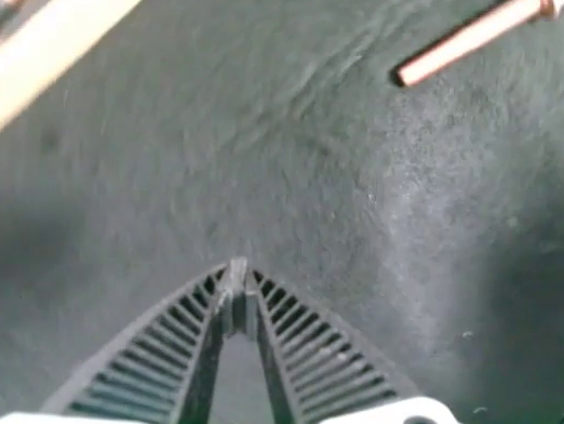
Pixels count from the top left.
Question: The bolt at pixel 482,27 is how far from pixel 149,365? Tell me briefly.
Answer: Straight-line distance, pixel 149,365 to the bolt at pixel 482,27: 18 cm.

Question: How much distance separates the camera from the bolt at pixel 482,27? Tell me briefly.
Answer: The bolt at pixel 482,27 sits 20 cm from the camera.

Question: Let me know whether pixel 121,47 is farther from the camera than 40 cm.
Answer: nope

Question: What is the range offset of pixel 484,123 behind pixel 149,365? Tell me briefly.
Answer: Subtracting the depth of pixel 149,365 from that of pixel 484,123 gives 12 cm.

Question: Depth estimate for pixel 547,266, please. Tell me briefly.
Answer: Seen from the camera, pixel 547,266 lies at a depth of 22 cm.

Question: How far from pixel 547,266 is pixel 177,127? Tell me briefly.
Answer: The segment joining pixel 177,127 and pixel 547,266 has a length of 17 cm.

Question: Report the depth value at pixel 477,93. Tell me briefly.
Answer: The depth of pixel 477,93 is 21 cm.

